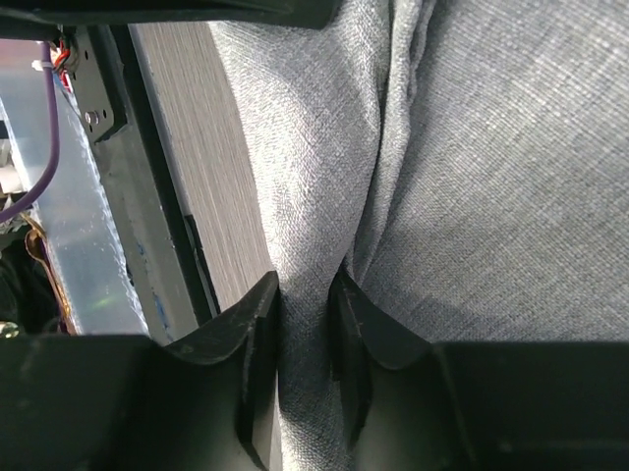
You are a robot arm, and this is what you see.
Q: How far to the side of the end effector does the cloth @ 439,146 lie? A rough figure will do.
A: 4 centimeters right.
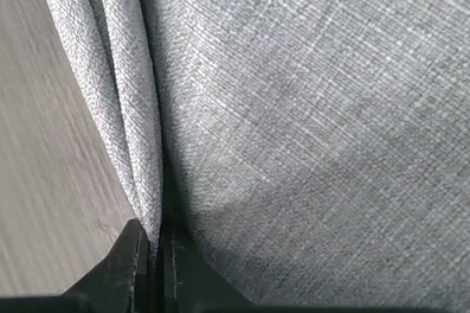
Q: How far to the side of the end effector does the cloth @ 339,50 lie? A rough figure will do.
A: 4 centimeters right.
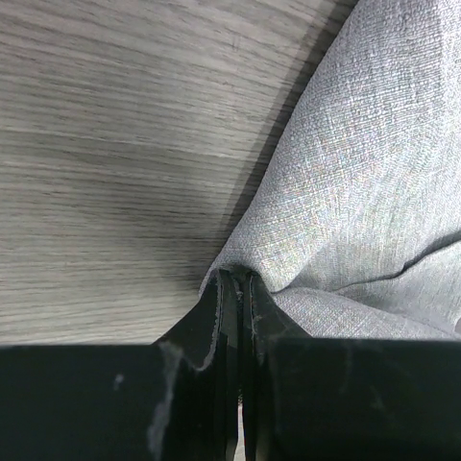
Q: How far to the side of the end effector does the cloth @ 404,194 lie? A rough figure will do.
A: 7 centimeters right.
